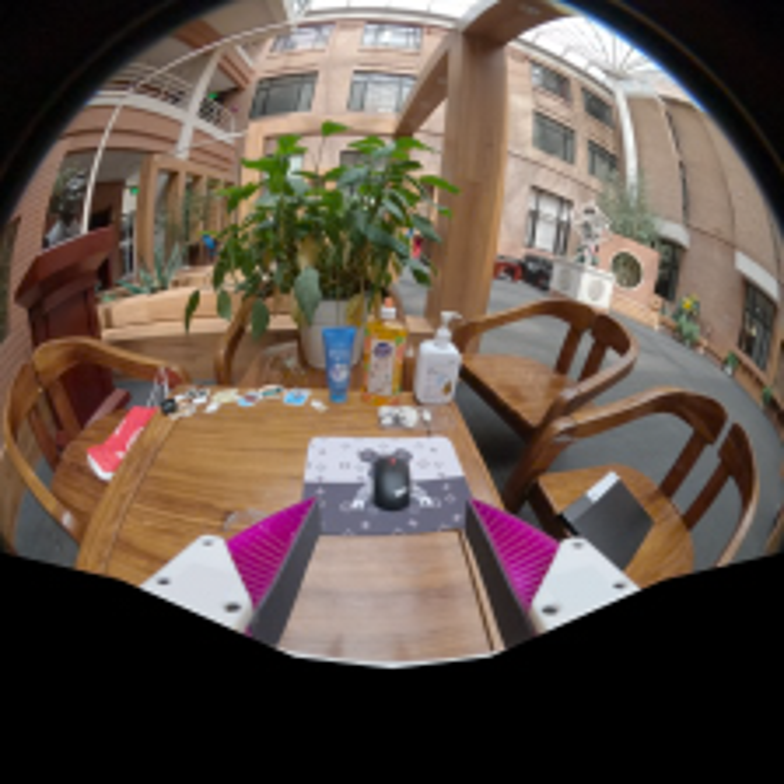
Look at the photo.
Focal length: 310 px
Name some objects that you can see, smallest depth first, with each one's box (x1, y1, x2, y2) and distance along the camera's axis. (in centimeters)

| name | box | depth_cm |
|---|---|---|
| black computer mouse | [374, 455, 410, 511] | 44.0 |
| black book | [560, 472, 651, 570] | 56.9 |
| orange liquid bottle | [360, 298, 406, 406] | 57.5 |
| blue tube | [322, 326, 357, 402] | 58.8 |
| white pump bottle | [413, 312, 462, 406] | 63.0 |
| wooden chair | [455, 298, 637, 438] | 107.9 |

